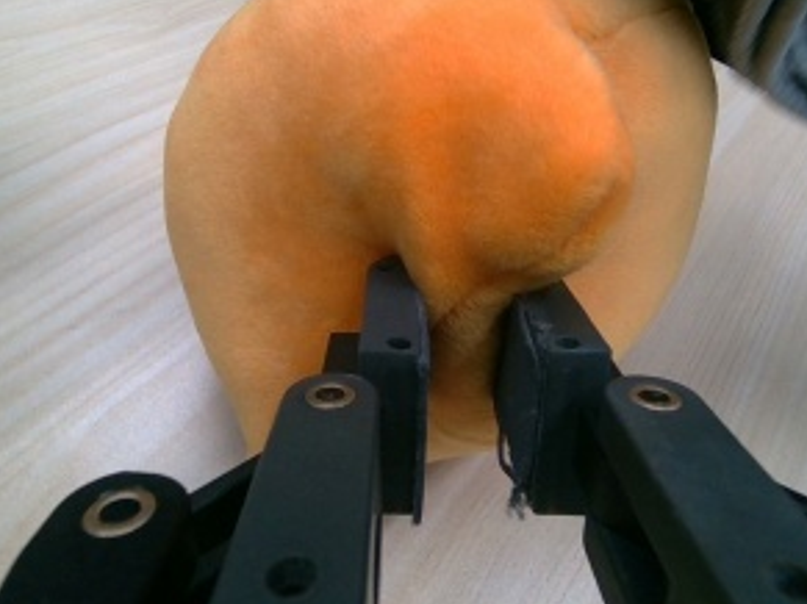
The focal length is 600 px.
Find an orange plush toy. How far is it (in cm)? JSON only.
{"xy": [447, 106], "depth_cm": 8.4}
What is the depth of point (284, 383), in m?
0.11
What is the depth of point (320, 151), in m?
0.09
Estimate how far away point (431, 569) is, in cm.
14.3
